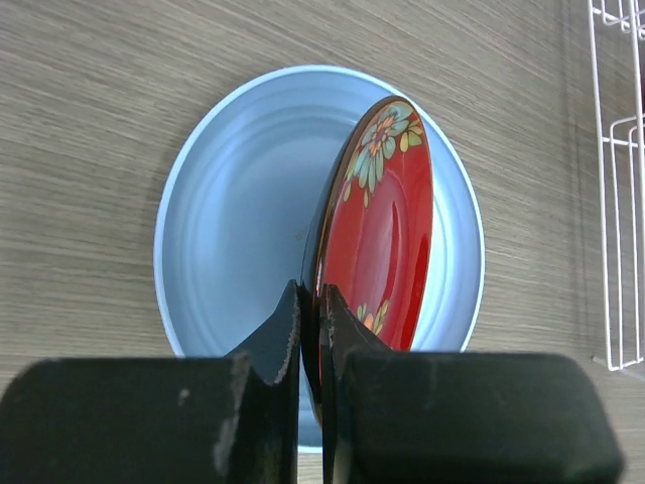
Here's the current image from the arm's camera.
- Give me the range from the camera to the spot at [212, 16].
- ~21 centimetres
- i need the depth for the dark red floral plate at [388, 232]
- ~20 centimetres
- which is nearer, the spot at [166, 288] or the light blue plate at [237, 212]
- the spot at [166, 288]
